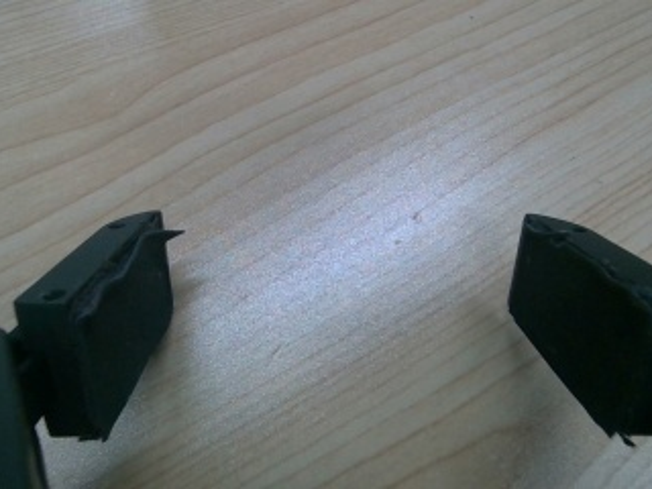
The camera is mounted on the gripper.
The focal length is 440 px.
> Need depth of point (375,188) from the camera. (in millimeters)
121 mm
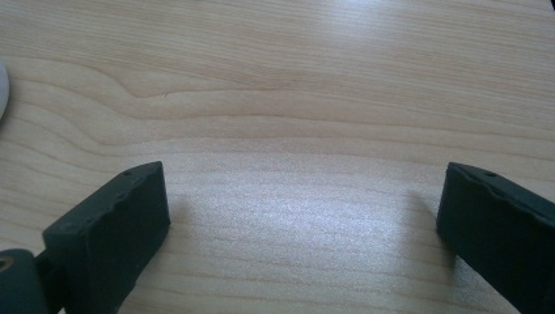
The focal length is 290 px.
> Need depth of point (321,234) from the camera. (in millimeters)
98 mm
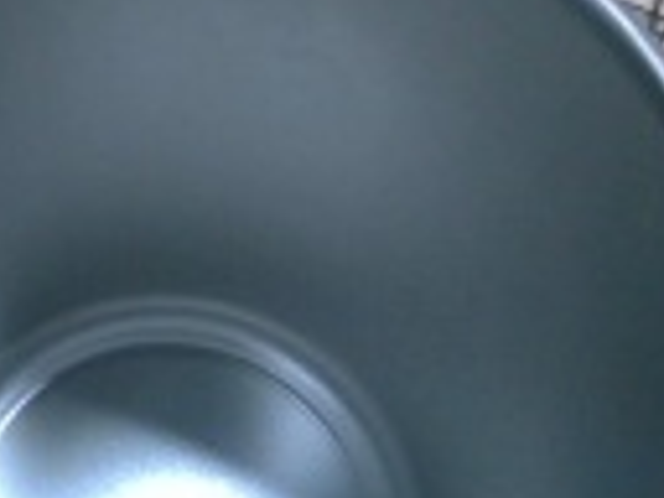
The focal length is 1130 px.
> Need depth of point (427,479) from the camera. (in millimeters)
121 mm
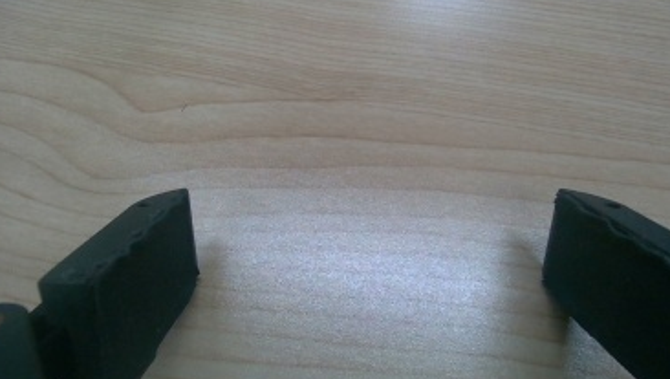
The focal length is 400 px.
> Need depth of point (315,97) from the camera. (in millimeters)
126 mm
